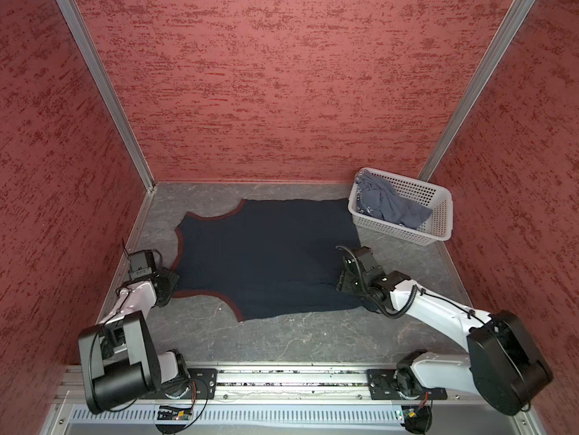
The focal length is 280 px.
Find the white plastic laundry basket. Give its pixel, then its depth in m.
(402, 207), 1.093 m
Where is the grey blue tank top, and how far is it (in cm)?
(375, 196), 103.7 cm
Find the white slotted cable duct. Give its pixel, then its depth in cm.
(133, 416), 71.1 cm
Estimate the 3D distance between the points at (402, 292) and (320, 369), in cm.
36.1
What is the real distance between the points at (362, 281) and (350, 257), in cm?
6.4
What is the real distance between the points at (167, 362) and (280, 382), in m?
0.323
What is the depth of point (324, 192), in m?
1.220
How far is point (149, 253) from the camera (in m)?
0.750
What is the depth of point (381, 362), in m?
0.798
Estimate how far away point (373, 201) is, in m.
1.038
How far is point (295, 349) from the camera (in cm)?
81.5
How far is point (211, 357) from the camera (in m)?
0.799
